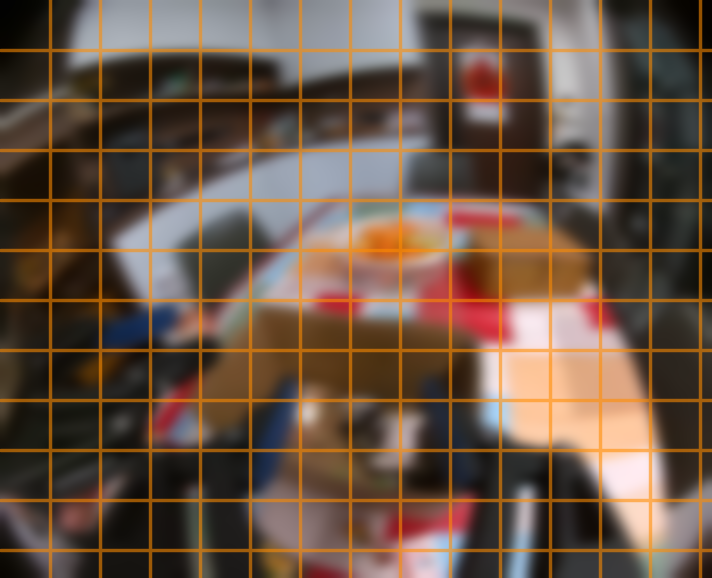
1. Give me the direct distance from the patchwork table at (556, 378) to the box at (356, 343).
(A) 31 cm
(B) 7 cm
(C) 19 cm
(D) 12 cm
(A)
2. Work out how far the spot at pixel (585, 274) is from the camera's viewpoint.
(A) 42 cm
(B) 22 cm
(A)
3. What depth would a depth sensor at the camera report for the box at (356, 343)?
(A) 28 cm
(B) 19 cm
(A)
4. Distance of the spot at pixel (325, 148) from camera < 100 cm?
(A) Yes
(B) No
(B)
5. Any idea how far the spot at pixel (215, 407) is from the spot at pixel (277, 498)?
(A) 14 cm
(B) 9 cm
(A)
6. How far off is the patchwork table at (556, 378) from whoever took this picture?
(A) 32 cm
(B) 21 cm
(A)
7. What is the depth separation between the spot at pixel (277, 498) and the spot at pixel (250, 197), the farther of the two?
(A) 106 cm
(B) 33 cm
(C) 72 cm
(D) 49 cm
(A)
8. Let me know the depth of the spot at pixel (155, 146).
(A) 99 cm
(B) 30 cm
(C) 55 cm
(A)
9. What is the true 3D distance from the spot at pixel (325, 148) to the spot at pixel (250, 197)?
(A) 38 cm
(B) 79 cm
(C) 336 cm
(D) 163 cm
(B)
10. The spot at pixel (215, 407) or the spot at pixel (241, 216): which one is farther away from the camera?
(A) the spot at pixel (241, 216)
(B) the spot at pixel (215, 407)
(A)
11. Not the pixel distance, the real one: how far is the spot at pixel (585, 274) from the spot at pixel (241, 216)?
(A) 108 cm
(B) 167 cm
(A)
